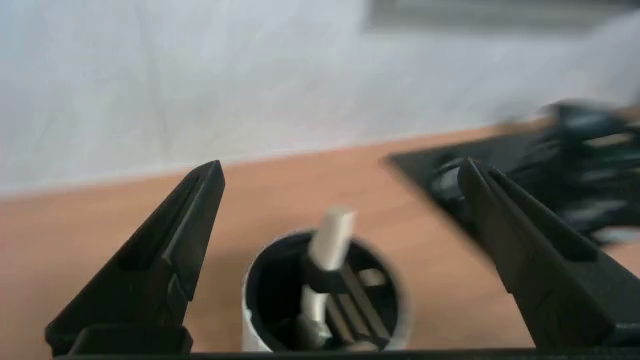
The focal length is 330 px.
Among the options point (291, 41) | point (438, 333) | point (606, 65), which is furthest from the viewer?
point (606, 65)

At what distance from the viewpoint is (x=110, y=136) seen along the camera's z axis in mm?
624

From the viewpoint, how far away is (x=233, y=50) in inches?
24.97

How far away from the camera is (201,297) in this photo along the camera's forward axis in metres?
0.49

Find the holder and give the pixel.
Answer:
[262,322]

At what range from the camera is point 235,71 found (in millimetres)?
661

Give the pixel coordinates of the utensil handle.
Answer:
(331, 236)

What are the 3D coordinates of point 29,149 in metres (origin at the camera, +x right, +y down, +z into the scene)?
(-0.514, -0.060, 0.574)

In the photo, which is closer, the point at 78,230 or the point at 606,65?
the point at 78,230

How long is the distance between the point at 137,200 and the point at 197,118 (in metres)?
0.20

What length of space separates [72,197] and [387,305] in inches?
24.39

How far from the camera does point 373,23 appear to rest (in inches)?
29.01

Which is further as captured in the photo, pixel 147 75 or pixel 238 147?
pixel 238 147

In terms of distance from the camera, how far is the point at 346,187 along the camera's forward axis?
0.78 metres

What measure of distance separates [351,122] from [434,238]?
404 mm

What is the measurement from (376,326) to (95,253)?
18.73 inches

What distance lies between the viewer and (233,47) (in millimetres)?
630

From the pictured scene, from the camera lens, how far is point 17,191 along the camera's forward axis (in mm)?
598

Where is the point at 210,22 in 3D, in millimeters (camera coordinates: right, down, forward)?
(-194, -290, 585)
